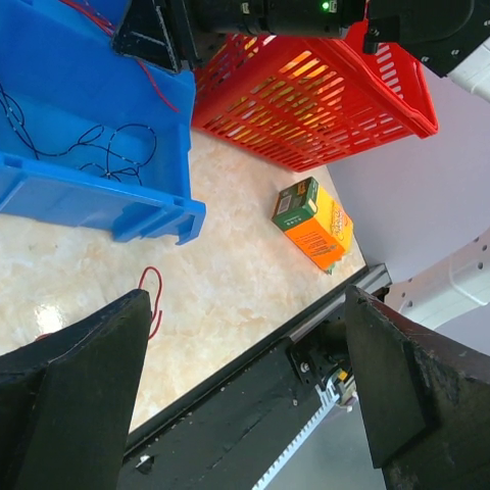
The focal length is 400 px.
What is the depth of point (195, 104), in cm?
53.2
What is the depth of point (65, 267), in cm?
38.1
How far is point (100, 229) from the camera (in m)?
0.42
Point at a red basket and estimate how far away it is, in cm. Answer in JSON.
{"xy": [304, 104], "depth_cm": 50.7}
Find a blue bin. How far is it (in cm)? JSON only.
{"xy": [55, 65], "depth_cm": 36.5}
